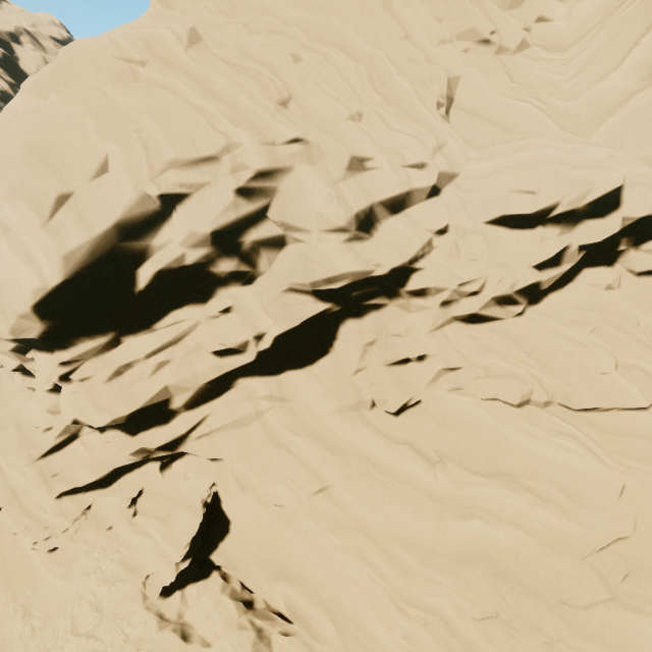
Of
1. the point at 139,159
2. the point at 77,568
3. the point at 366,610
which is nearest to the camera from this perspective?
the point at 139,159

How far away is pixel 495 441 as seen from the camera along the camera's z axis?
35.5 ft

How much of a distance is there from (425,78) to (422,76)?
0.15 metres

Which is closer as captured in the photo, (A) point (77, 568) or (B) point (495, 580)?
(B) point (495, 580)

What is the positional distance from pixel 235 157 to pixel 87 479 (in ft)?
44.7

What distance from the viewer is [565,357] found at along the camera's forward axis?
11.4 m

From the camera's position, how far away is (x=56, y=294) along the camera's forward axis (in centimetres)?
948

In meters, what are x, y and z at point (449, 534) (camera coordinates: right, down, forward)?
(3.91, 6.59, 10.30)

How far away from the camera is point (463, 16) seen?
13641mm

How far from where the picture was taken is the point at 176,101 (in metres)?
9.06

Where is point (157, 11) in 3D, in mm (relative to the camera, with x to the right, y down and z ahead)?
(-7754, -14453, 14992)

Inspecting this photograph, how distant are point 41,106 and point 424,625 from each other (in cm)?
1821

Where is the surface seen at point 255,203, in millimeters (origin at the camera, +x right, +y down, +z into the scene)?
(-2055, -3563, 9461)

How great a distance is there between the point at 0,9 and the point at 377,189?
306 ft

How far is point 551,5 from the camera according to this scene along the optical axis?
13977mm

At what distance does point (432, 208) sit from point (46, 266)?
11.8m

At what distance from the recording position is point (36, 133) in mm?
8945

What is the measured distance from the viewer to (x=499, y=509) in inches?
387

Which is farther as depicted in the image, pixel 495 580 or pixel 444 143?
pixel 444 143

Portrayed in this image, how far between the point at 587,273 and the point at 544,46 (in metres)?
10.2

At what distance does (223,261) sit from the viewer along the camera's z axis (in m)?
10.3

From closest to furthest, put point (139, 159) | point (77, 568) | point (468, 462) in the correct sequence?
point (139, 159)
point (468, 462)
point (77, 568)

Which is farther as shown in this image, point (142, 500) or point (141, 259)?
point (142, 500)
